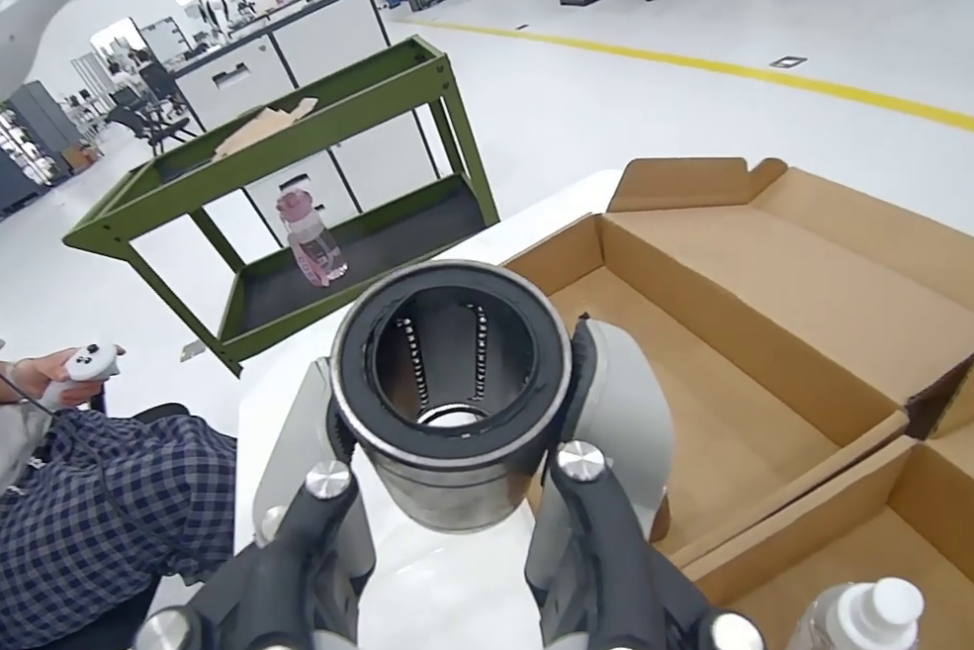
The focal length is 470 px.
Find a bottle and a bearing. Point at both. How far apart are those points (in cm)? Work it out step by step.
Bottle: at (846, 649), depth ~ 16.5 cm
Bearing: at (440, 491), depth ~ 10.5 cm
Gap in the image plane ~ 17.1 cm
Depth gap = 16.5 - 10.5 = 6.0 cm
Total distance = sqrt(gap in the image plane**2 + depth gap**2) = sqrt(17.1**2 + 6.0**2) = 18.1 cm
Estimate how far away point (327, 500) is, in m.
0.084
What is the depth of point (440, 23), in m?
5.088
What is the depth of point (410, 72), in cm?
75.0
